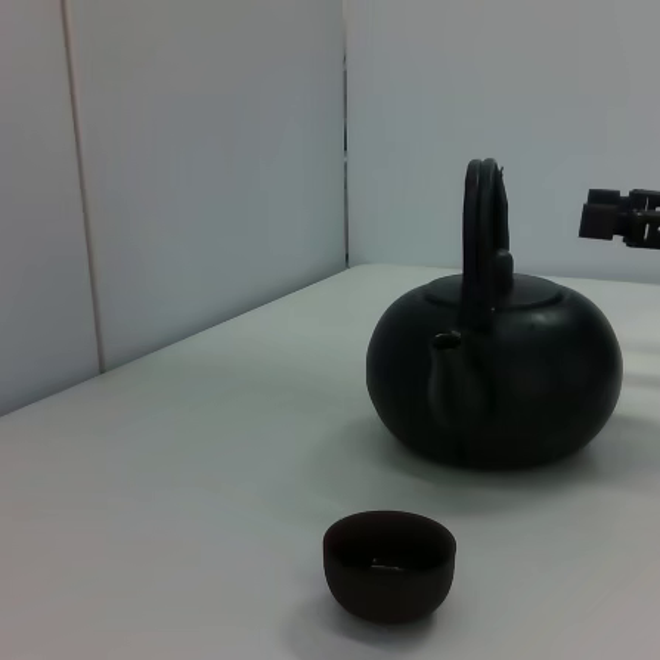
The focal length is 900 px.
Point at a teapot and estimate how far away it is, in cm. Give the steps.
Position in the image: (496, 365)
Opposite edges: (376, 410), (556, 284)
Size in pixels = √((556 − 376)² + (410 − 284)²) = 220 px
Actual size ≈ 11.5 cm
Depth = focal length × actual size ÷ size in pixels = 900 × 11.5 ÷ 220 = 47.0 cm
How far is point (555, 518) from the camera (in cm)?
41.8
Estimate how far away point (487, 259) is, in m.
0.44
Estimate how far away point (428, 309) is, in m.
0.47
